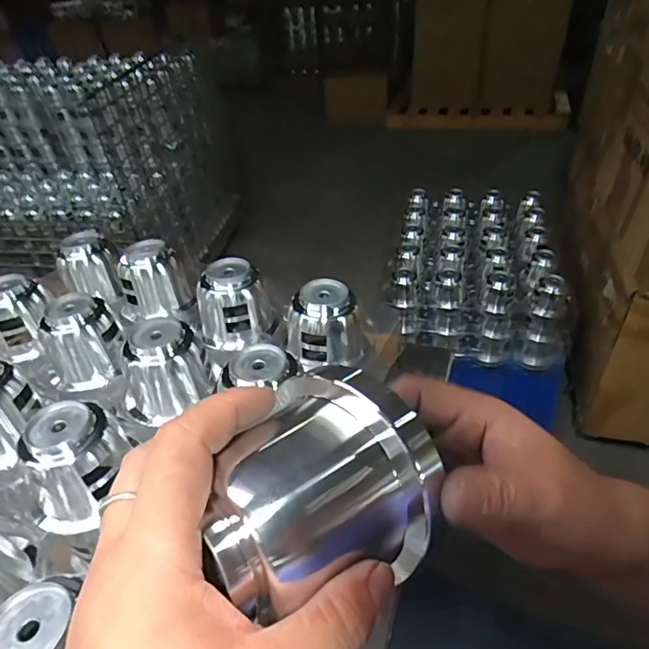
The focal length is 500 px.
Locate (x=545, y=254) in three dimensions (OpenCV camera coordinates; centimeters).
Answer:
(57.9, -18.5, 130.5)

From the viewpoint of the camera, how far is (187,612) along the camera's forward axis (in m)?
0.13

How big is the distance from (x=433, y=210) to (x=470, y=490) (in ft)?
5.18

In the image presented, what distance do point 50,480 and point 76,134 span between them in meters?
2.39

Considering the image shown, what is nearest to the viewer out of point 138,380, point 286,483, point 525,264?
point 286,483

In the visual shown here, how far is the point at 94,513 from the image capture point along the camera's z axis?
0.39 meters

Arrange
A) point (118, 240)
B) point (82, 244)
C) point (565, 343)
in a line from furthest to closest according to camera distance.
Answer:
1. point (118, 240)
2. point (565, 343)
3. point (82, 244)

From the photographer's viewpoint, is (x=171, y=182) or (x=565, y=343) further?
(x=171, y=182)

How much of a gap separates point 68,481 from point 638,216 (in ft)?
4.07

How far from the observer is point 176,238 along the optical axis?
2.22 m

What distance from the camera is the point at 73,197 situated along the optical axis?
199.6 centimetres

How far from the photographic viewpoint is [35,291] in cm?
54.4

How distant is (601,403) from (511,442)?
127.5 centimetres

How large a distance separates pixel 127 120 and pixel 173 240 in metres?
0.51

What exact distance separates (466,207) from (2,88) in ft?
6.92

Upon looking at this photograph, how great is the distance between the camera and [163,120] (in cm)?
209.3

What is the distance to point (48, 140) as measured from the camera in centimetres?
236.5

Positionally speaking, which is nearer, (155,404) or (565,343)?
(155,404)

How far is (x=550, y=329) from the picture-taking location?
48.55 inches

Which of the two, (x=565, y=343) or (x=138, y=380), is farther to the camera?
(x=565, y=343)

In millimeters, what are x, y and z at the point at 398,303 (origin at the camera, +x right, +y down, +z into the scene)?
(189, -54, 1271)

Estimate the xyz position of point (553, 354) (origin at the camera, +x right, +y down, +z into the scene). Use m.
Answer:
(0.568, 0.076, 1.235)

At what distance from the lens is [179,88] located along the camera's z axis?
7.571 ft
